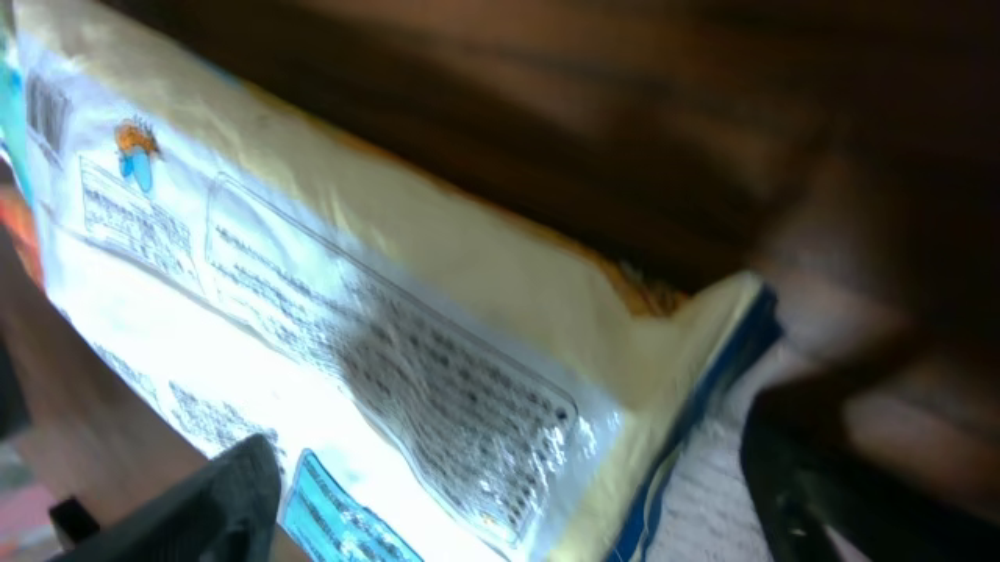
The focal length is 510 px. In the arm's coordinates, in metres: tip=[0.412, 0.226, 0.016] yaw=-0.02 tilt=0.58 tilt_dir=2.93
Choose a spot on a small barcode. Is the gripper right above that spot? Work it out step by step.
Small barcode: at (47, 100)
Where the gripper would land: (494, 464)
Gap right in the image: about -0.122 m
Gap up in the image: about 0.066 m
Image right, in the arm's axes = (cos(yaw), sin(yaw)) = (cos(-0.02), sin(-0.02)) = (1.000, -0.020)
Image up, in the arm's axes = (-sin(yaw), cos(yaw)) = (0.020, 1.000)
Move = gap right * image right + gap up * image up = -0.122 * (1.000, -0.020) + 0.066 * (0.020, 1.000) = (-0.121, 0.068) m
New position = tip + move = (0.412, 0.226) + (-0.121, 0.068) = (0.291, 0.294) m
Length of the move = sqrt((-0.121)^2 + 0.068^2) = 0.139 m
Lined up (within 0.02 m)? 0.139 >= 0.02, so no
